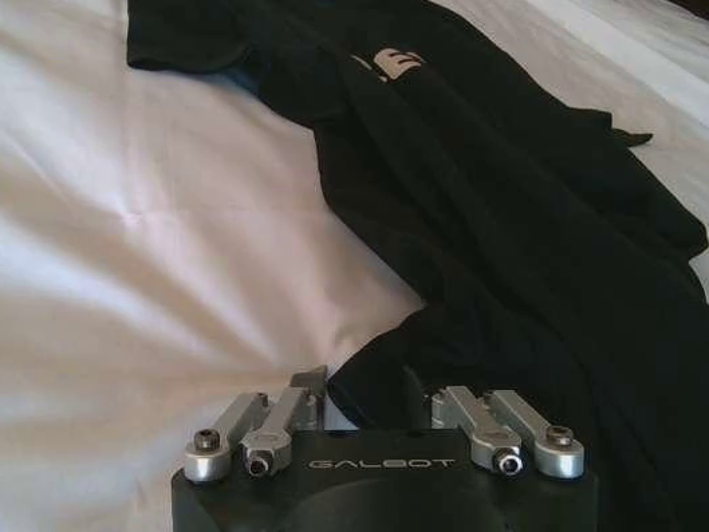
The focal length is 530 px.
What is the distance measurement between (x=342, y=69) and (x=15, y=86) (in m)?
0.194

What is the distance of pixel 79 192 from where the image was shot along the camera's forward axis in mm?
230

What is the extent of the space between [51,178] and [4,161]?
0.074 feet

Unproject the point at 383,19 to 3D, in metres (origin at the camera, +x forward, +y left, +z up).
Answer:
(0.620, -0.034, 0.291)

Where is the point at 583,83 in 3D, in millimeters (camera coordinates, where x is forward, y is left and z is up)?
(752, -323, 258)

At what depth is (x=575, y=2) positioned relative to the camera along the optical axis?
1014 mm

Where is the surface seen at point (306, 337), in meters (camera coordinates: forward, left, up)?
(0.213, 0.020, -0.029)

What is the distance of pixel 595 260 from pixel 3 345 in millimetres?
282

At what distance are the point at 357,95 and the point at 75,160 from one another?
0.585 feet

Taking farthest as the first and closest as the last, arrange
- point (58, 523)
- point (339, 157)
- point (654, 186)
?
point (654, 186)
point (339, 157)
point (58, 523)

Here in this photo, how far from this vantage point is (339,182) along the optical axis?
294 millimetres

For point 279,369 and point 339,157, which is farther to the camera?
point 339,157

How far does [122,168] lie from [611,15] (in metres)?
0.999

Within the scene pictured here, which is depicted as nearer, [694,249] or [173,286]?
[173,286]

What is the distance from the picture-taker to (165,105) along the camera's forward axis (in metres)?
0.292

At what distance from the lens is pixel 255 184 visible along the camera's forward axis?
273mm

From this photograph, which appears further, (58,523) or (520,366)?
(520,366)

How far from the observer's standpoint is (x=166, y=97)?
0.978 feet

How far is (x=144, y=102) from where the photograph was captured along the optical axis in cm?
28.8

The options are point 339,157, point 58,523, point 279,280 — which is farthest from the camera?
point 339,157

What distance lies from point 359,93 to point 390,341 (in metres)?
0.190

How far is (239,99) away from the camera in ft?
1.071

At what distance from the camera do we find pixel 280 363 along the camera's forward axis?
0.655 feet
